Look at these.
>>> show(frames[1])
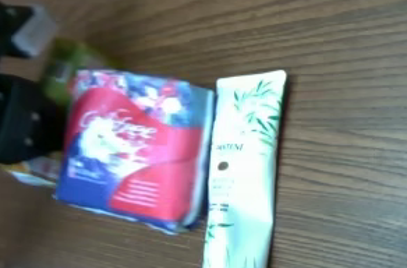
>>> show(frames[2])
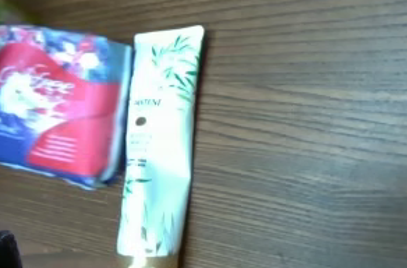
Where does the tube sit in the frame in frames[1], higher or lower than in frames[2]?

Lower

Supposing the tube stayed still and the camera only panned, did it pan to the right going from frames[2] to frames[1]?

No

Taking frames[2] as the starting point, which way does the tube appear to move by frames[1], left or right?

Right

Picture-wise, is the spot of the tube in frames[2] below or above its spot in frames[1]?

Above

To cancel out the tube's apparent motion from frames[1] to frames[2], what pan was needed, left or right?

Left

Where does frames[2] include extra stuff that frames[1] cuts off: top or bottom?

Bottom

